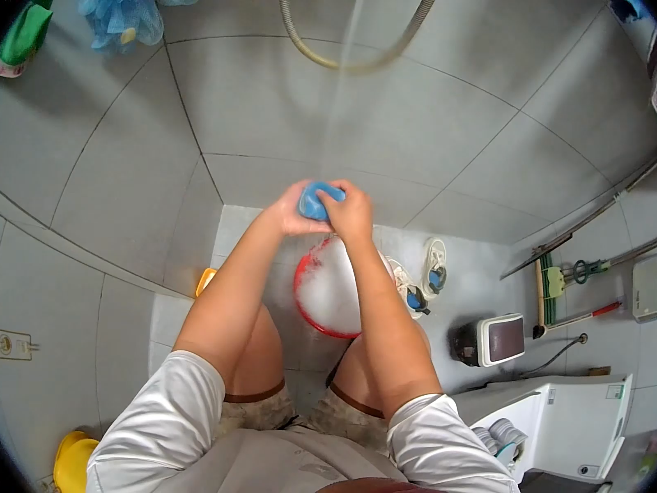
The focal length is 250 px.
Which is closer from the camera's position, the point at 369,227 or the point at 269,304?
the point at 369,227

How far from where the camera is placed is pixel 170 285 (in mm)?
599

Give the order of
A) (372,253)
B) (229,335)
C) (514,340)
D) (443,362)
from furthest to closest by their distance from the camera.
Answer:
(443,362) → (514,340) → (372,253) → (229,335)

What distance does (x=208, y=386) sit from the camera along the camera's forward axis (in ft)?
0.814

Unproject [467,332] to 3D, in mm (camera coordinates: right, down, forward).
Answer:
(553, 346, 865)

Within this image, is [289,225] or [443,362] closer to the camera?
[289,225]

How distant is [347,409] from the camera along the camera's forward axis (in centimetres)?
41.9

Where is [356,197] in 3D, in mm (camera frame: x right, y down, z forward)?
(51, -89, 455)

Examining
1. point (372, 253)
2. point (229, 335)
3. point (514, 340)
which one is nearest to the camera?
point (229, 335)

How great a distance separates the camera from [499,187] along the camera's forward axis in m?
0.726

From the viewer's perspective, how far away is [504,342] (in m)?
0.687

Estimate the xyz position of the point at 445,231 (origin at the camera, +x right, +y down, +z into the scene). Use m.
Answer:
(0.504, -0.064, 1.011)

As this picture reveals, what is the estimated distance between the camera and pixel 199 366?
0.844 ft

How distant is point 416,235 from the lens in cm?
106.0

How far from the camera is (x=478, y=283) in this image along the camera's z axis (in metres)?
1.051

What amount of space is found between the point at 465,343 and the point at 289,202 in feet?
2.811

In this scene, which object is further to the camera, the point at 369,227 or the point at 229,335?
the point at 369,227

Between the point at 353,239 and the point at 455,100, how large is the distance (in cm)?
38.6

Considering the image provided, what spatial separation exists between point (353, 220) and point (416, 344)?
0.237 m

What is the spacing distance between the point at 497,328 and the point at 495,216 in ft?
1.441

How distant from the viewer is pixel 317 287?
0.826 meters

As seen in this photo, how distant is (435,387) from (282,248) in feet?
2.665

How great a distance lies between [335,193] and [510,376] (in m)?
1.186
